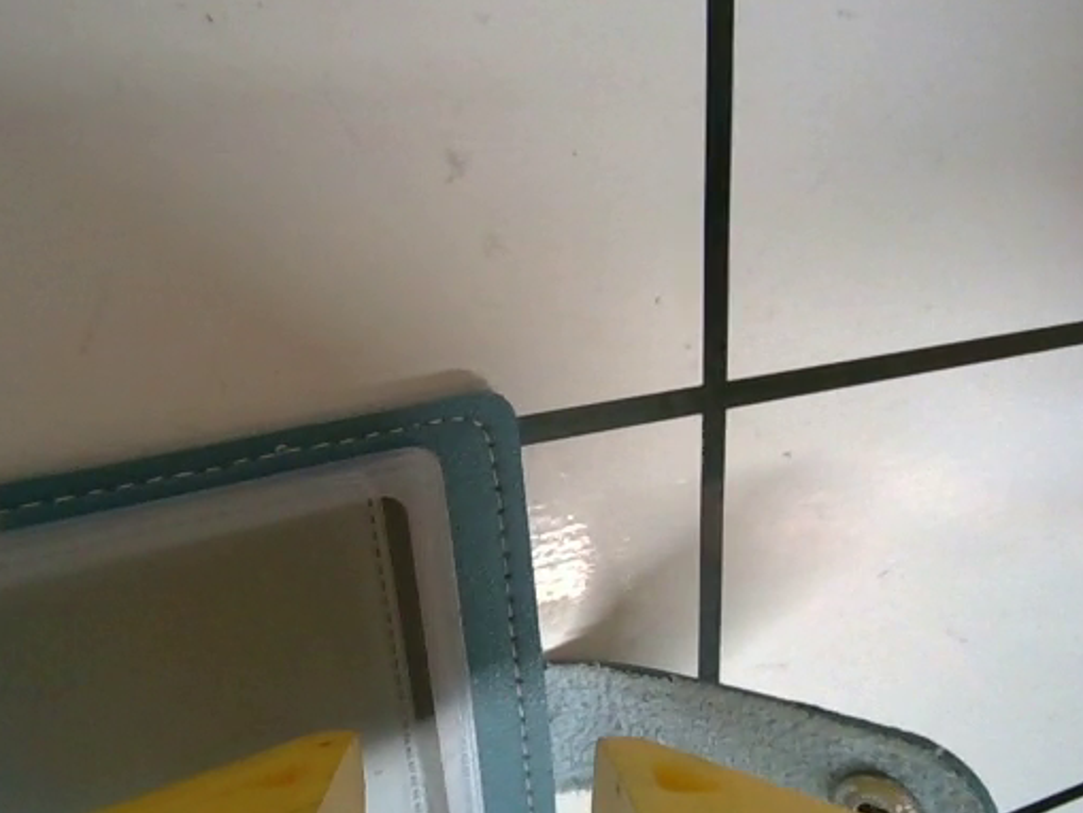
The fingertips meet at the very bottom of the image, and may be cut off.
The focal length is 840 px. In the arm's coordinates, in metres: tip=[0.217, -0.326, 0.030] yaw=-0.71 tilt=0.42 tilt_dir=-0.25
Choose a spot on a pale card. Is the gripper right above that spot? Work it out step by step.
Pale card: pixel (109, 633)
Spot straight below the gripper: (429, 700)
Offset right in the image ≈ -0.036 m
Offset up in the image ≈ 0.015 m
Image right, in the arm's axes = (cos(yaw), sin(yaw)) = (cos(-0.71), sin(-0.71)) = (0.758, -0.652)
Image up, in the arm's axes = (-sin(yaw), cos(yaw)) = (0.652, 0.758)
Move = offset right × image right + offset up × image up = -0.036 × (0.758, -0.652) + 0.015 × (0.652, 0.758) = (-0.018, 0.035) m
New position = tip + move = (0.217, -0.326) + (-0.018, 0.035) = (0.199, -0.291) m
Distance to move = √((-0.018)² + 0.035²) = 0.039 m
Lined up (within 0.02 m)? 0.039 ≥ 0.02, so no
